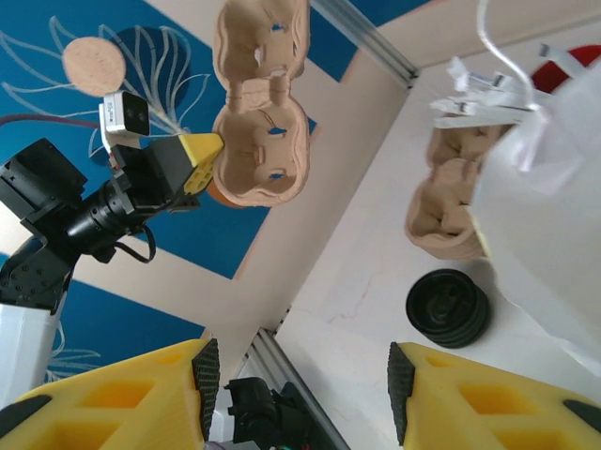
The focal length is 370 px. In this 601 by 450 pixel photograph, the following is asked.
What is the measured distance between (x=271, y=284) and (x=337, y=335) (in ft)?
0.892

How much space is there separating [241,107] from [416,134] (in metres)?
0.492

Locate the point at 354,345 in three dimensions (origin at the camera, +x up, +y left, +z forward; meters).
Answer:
(-0.201, -0.093, 0.614)

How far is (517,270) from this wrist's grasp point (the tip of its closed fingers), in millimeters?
148

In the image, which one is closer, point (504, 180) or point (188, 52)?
point (504, 180)

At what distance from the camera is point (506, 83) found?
0.317 m

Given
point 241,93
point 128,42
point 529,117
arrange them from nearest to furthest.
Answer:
point 529,117 < point 241,93 < point 128,42

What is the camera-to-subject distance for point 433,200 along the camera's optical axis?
0.508 metres

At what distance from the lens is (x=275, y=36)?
1.201 feet

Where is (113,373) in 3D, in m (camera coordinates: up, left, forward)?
(-0.029, 0.037, 0.072)

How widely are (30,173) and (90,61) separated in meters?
0.417

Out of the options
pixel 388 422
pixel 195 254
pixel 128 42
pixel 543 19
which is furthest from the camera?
pixel 195 254

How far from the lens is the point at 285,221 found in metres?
0.874

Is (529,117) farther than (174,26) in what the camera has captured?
No

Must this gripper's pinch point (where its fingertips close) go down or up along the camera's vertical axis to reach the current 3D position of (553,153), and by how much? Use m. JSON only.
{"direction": "up", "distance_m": 0.075}

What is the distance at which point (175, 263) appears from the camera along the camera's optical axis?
0.788 metres

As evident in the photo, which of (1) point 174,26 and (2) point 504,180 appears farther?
(1) point 174,26

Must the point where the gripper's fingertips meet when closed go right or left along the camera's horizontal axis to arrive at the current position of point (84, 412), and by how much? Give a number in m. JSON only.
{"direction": "left", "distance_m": 0.036}

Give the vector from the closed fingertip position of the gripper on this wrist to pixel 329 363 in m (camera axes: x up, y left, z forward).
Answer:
(-0.208, -0.052, 0.549)

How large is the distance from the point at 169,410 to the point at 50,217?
395mm

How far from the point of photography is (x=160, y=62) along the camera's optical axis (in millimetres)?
706

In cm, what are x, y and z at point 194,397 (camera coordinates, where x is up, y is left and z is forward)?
(-3.6, 2.2, 7.7)

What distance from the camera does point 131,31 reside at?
0.680 metres

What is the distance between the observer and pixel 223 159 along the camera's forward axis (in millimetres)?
367

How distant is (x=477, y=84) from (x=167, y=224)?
2.046 feet

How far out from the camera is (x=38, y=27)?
0.629 metres

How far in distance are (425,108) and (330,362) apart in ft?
1.764
